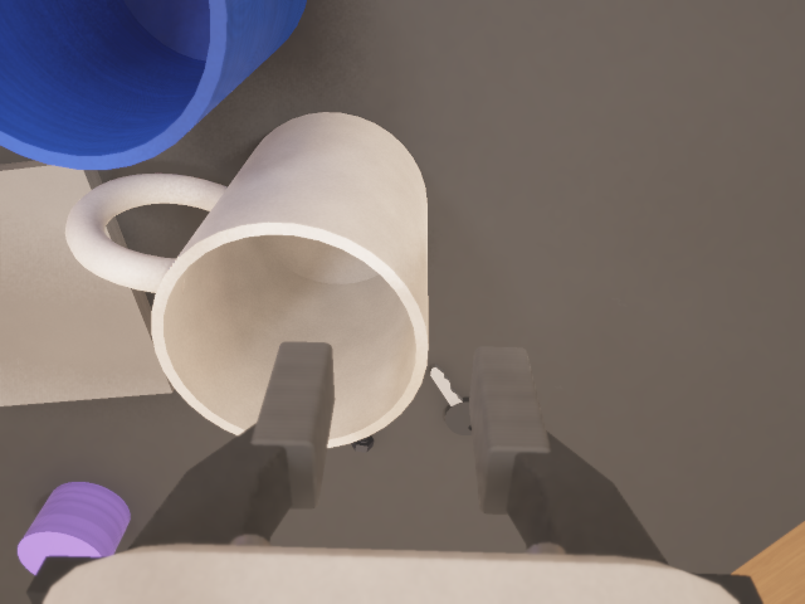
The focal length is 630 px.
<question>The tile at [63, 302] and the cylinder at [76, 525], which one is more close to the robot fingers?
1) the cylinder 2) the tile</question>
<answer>2</answer>
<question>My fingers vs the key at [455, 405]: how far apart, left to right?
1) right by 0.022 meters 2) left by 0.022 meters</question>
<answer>1</answer>
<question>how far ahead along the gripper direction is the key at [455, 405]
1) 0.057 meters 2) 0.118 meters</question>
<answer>2</answer>
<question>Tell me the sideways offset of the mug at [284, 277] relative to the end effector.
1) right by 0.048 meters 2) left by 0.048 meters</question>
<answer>2</answer>
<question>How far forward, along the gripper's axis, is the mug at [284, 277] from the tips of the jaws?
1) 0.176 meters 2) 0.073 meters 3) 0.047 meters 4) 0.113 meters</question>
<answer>4</answer>
